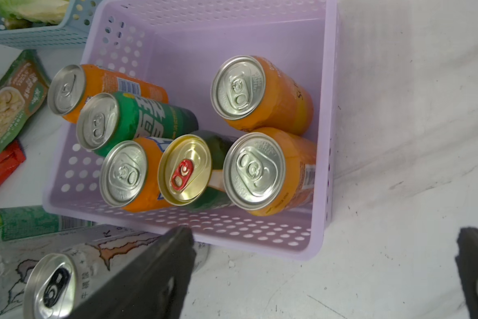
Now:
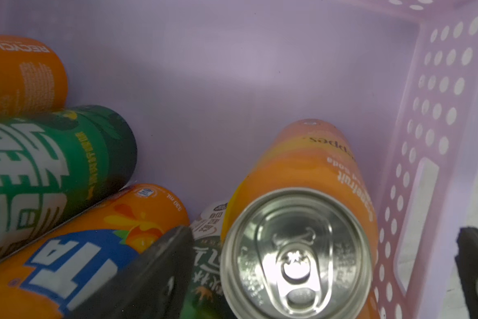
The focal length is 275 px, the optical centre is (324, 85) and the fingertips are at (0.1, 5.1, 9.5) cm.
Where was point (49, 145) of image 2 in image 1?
[158, 105]
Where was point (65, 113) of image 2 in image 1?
[166, 103]
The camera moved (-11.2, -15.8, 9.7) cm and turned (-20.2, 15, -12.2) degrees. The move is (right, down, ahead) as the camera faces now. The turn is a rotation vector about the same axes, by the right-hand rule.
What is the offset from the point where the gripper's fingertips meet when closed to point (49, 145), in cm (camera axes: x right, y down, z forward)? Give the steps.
Same point in image 1: (158, 105)
Lens distortion: small
Corrected for the turn = (158, 105) rotated by (20.2, -15, 12.2) degrees = (31, -59)
Shift in y = -59 - 145 = -204 px
Pixels from centre = -59 - 85 = -144 px
Depth = (focal length · move down - pixels from centre · move ahead) / shift = (275 · (-15.8) - (-144) · 9.7) / (-204) = (-4345 - (-1396.8)) / (-204) = -2948.2 / (-204) = 14.5 cm
Right of the camera ≈ -14.6 cm
Down from the camera ≈ 2.9 cm
From the fingertips = (right, down, depth) - fingertips = (-14.6, 2.9, 14.5) - (0.1, 5.1, 9.5) = (-14.7, -2.2, 5.0) cm
Is that point where the fingertips would close? no
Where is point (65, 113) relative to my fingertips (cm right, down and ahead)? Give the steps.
Same point in image 1: (166, 103)
Lens distortion: small
Corrected for the turn = (166, 103) rotated by (20.2, -15, 12.2) degrees = (44, -59)
Shift in y = -59 - 113 = -172 px
Pixels from centre = -59 - 85 = -144 px
Depth = (focal length · move down - pixels from centre · move ahead) / shift = (275 · (-15.8) - (-144) · 9.7) / (-172) = (-4345 - (-1396.8)) / (-172) = -2948.2 / (-172) = 17.1 cm
Right of the camera ≈ -16.2 cm
Down from the camera ≈ 1.6 cm
From the fingertips = (right, down, depth) - fingertips = (-16.2, 1.6, 17.1) - (0.1, 5.1, 9.5) = (-16.3, -3.5, 7.6) cm
Is that point where the fingertips would close? no
